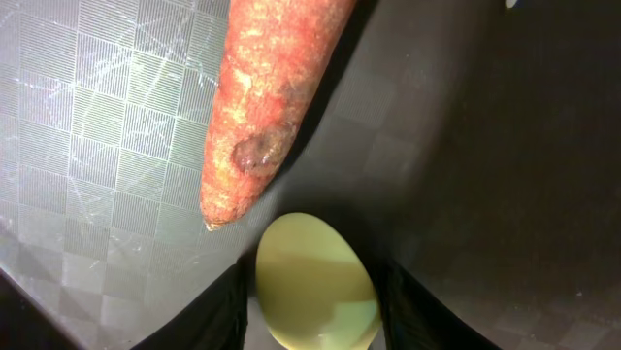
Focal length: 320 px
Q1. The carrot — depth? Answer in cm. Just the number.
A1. 5.2

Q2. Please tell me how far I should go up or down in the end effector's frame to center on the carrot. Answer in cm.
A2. up: 7.0

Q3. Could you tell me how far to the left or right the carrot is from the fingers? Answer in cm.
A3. left: 0.4

